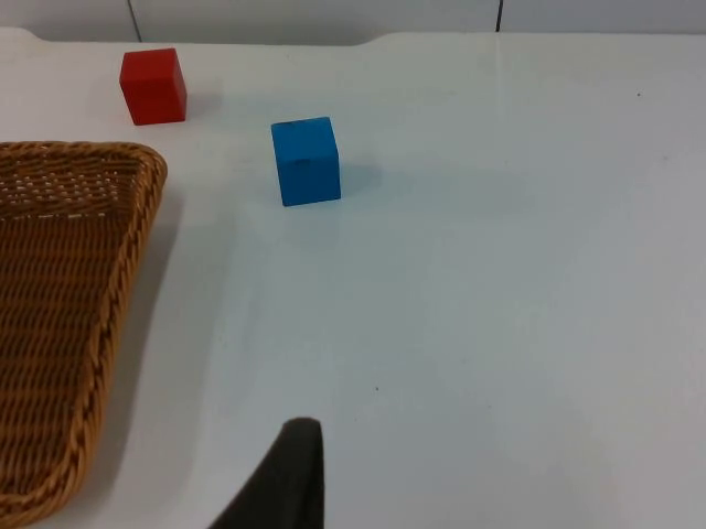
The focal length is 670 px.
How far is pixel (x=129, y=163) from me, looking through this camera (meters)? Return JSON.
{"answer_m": 0.520}
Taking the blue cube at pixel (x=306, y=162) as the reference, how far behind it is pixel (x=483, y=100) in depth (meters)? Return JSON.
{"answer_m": 0.128}
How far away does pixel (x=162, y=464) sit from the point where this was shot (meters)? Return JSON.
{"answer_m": 0.419}
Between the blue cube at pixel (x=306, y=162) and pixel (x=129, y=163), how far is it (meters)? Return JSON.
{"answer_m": 0.135}
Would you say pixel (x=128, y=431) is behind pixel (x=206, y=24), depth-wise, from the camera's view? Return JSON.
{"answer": false}
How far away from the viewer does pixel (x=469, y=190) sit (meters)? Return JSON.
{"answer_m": 0.573}
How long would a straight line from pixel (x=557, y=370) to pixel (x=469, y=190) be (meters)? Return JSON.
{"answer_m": 0.187}
